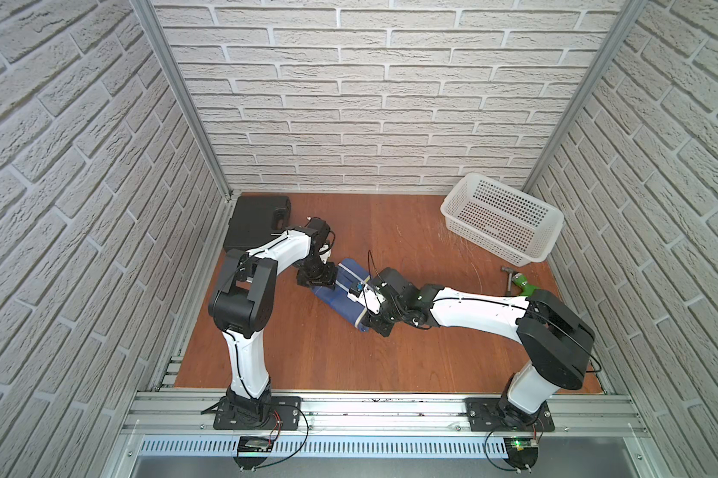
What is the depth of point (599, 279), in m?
0.882
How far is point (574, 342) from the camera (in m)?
0.438
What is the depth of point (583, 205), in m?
0.941
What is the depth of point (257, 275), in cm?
52.9
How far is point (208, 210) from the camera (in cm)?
114.3
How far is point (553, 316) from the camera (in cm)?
50.6
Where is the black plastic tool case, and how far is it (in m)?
(254, 218), 1.071 m
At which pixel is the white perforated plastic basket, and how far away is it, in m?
(516, 227), 1.120 m
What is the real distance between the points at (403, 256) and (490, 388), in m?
0.442
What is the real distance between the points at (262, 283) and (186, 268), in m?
0.612
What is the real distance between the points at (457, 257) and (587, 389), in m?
0.475
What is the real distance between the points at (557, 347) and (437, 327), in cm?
22.1
